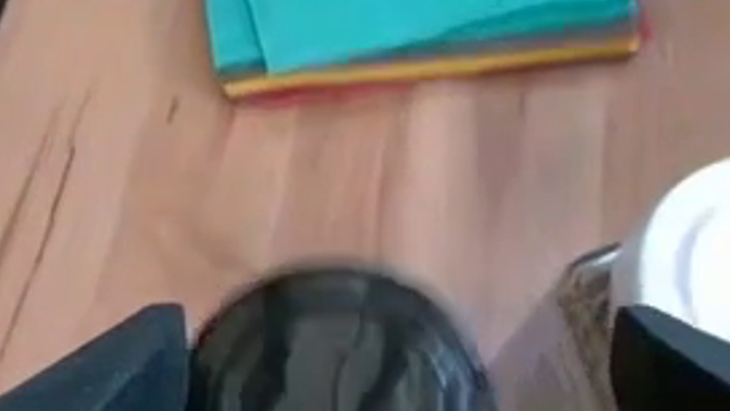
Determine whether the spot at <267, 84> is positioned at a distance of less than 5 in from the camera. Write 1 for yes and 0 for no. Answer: 0
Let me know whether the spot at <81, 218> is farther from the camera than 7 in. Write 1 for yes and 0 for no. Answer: 1
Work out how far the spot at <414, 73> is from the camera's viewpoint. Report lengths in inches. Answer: 10.2
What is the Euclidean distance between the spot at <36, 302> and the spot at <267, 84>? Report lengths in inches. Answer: 3.5
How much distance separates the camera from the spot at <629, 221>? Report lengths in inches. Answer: 9.8
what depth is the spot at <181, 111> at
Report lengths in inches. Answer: 10.0
